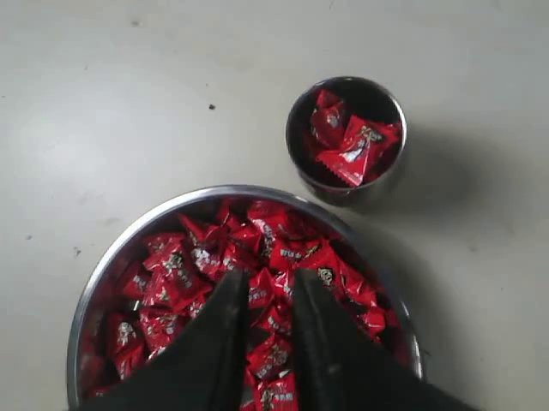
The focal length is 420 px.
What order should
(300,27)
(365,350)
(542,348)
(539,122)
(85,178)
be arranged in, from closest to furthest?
(365,350)
(542,348)
(539,122)
(300,27)
(85,178)

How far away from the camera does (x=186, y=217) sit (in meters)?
0.298

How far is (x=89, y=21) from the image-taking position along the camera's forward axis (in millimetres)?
386

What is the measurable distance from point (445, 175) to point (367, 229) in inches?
2.50

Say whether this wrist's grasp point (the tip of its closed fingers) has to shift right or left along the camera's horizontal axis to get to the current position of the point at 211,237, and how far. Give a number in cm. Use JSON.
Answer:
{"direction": "left", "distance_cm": 4.3}

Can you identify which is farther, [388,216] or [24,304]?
[24,304]

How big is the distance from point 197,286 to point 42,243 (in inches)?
6.18

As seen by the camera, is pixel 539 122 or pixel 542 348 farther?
pixel 539 122

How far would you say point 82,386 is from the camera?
29.3 centimetres

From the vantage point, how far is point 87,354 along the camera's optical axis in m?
0.300

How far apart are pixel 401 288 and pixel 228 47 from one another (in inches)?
8.96

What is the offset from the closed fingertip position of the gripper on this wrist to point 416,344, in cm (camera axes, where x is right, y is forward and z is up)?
(8.2, 12.3, -5.8)

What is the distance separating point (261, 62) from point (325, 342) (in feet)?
0.947

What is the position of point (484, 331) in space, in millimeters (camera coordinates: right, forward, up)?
(132, 268, -91)

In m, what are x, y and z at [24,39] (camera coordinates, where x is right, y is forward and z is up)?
(-0.235, 0.403, 0.140)

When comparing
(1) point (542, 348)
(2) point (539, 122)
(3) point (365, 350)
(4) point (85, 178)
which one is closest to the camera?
(3) point (365, 350)

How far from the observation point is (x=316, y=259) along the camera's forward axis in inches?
11.14

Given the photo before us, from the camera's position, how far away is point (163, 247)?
303mm

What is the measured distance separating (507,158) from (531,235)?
0.051 metres

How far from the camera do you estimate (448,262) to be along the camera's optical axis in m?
0.279

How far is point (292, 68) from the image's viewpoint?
32.9 cm

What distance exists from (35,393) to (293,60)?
334 mm

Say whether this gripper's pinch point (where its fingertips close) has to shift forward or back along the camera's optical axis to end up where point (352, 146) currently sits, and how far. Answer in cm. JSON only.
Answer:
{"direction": "forward", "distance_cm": 11.2}

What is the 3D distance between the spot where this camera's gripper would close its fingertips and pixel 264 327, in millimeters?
177

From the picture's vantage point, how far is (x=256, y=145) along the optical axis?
327 mm

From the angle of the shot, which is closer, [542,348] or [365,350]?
[365,350]

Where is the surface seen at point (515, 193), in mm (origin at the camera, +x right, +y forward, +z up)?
(156, 276, -4)
